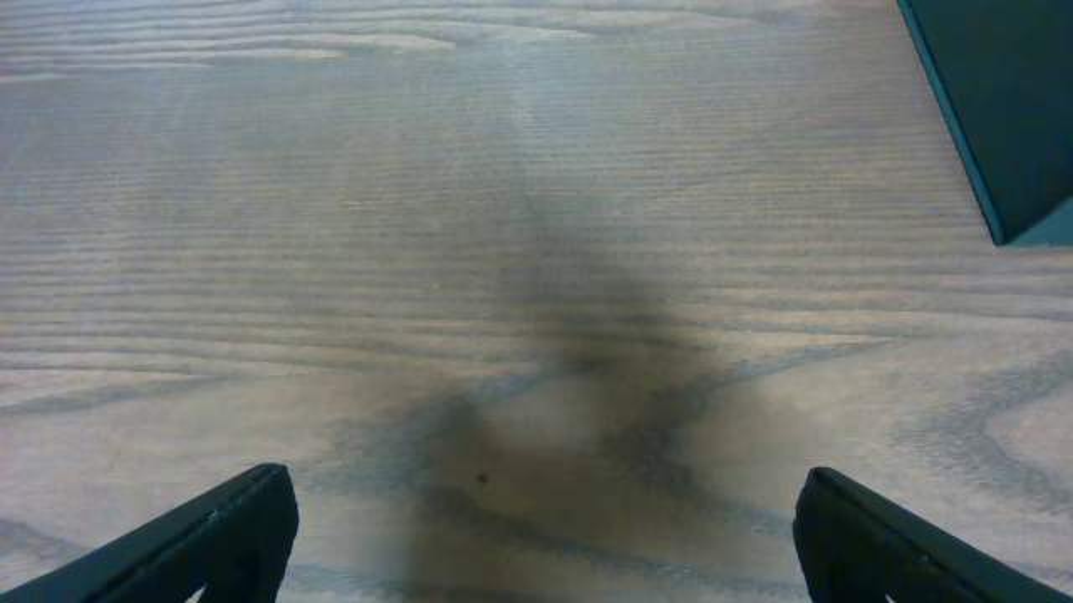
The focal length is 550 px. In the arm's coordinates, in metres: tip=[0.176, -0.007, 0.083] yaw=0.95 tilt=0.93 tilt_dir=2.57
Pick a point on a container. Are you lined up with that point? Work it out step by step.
Container: pixel (1006, 101)
Going straight down, the gripper lands at: (553, 533)
Offset right in the image ≈ 0.178 m
Offset up in the image ≈ 0.155 m
Image right, in the arm's axes = (cos(yaw), sin(yaw)) = (cos(0.95), sin(0.95)) = (0.582, 0.813)
Image up, in the arm's axes = (-sin(yaw), cos(yaw)) = (-0.813, 0.582)
Move = offset right × image right + offset up × image up = 0.178 × (0.582, 0.813) + 0.155 × (-0.813, 0.582) = (-0.022, 0.235) m
Target = tip + move = (0.176, -0.007) + (-0.022, 0.235) = (0.154, 0.228) m
Length of the move = √((-0.022)² + 0.235²) = 0.236 m
Lined up (within 0.02 m)? 0.236 ≥ 0.02, so no
